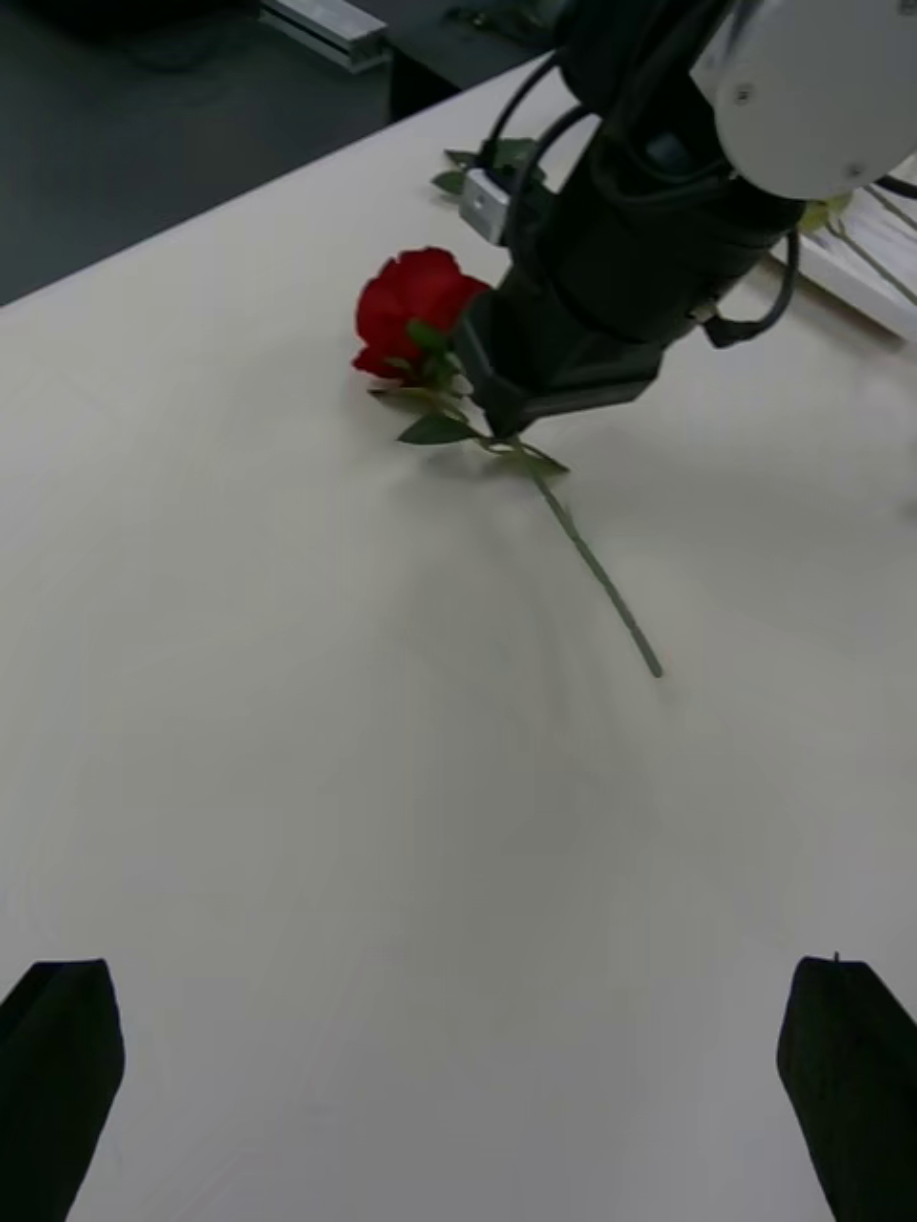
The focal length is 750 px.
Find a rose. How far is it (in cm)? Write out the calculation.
Pixel: (430, 287)
Endpoints: (367, 370), (450, 253)
Apparent span = √((450 - 367)² + (370 - 253)²) = 143 px
True span ≈ 8.8 cm
Depth = focal length · true span / apparent span = 750 · 8.8 / 143 = 46.2 cm
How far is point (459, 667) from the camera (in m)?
0.406
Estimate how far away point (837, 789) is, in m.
0.402
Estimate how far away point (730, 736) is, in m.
0.409
